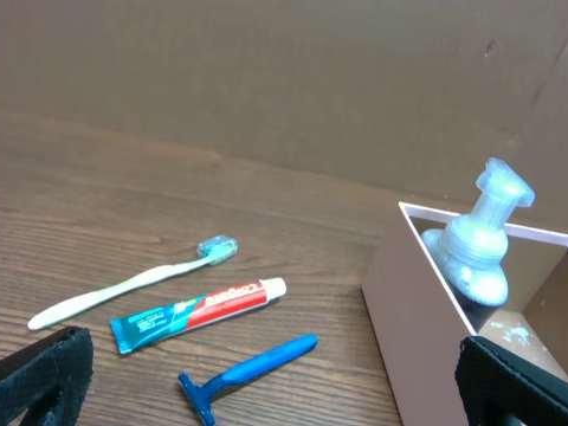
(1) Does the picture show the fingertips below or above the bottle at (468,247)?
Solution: The fingertips appear below the bottle at (468,247) in the picture.
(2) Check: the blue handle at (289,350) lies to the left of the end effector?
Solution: No.
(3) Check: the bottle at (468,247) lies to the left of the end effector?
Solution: No.
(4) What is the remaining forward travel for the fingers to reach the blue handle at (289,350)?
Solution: About 5.8 inches, forward only.
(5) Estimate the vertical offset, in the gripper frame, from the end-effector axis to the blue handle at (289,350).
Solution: You'd move 5.9 inches down.
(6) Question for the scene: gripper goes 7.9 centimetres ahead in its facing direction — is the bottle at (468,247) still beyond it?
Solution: Yes.
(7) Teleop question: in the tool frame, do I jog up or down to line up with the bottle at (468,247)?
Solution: Shift down.
